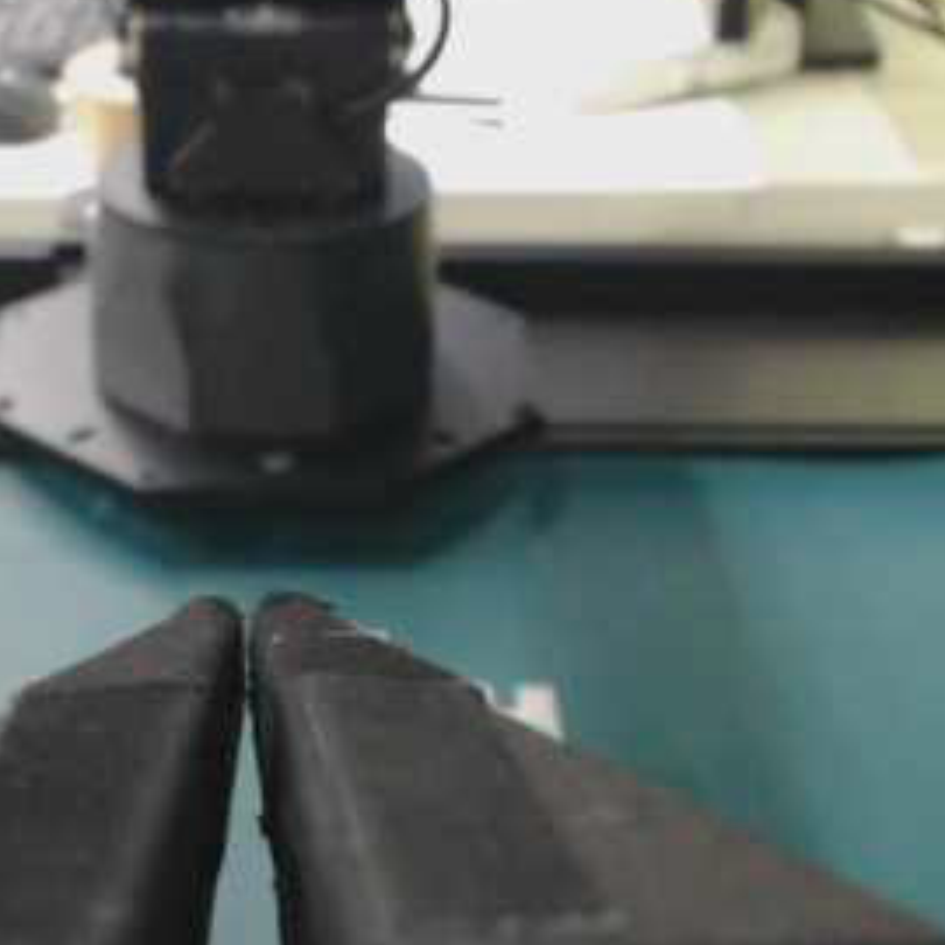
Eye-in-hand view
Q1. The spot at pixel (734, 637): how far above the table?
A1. Approx. 0.0 in

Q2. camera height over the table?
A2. Approx. 13.8 in

